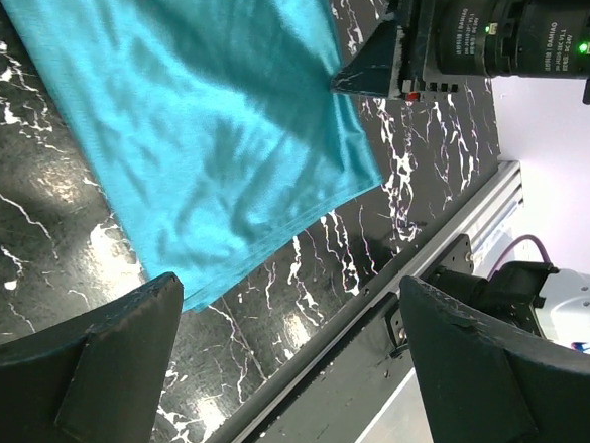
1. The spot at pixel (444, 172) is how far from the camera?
527 millimetres
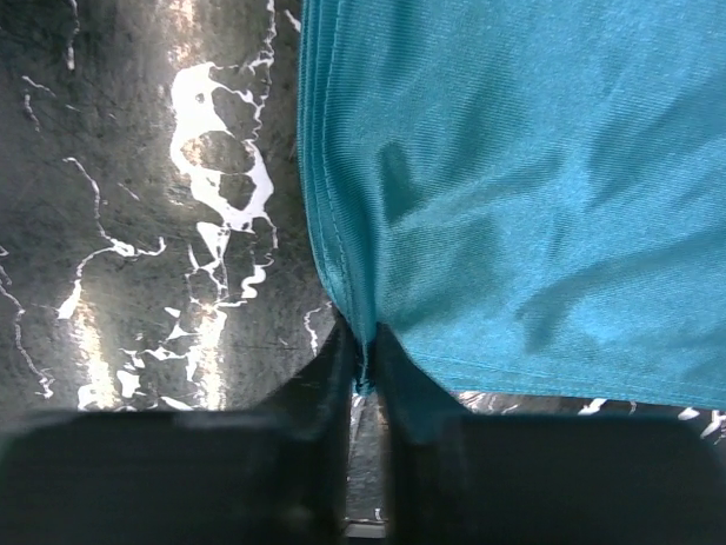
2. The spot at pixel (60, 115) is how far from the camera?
112 millimetres
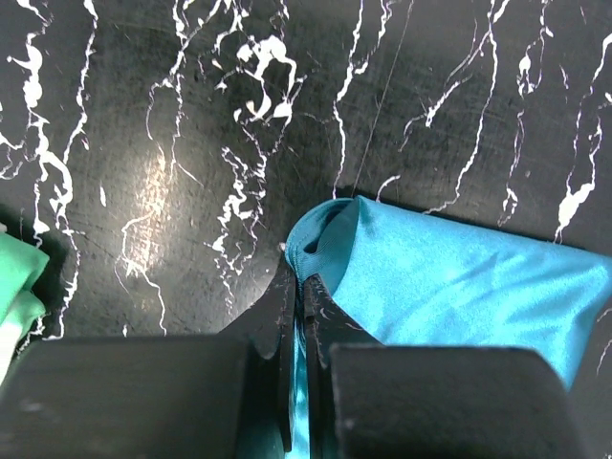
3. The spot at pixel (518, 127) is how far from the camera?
205 millimetres
